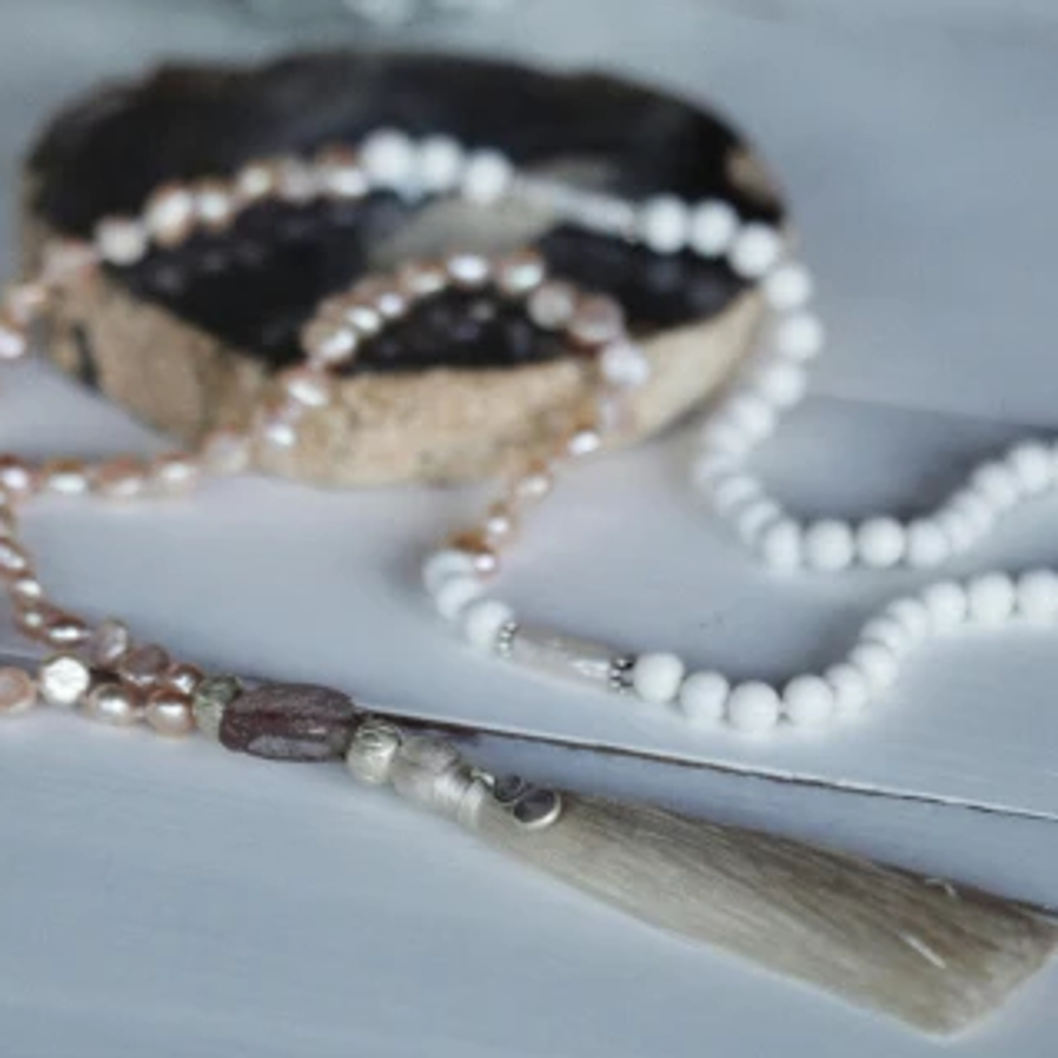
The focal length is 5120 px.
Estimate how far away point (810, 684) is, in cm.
72.7
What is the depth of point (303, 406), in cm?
75.9
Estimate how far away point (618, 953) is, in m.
0.685
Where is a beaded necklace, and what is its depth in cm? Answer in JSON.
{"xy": [479, 555], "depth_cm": 74.9}
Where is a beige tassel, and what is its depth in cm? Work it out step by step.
Position in the image: (747, 890)
Edges: (349, 757), (1026, 976)
Apparent size = √((1026 - 349)² + (976 - 757)²) = 712 px
True size ≈ 9.5 cm
Depth = focal length × true size / apparent size = 5120 × 9.5 / 712 = 68.3 cm
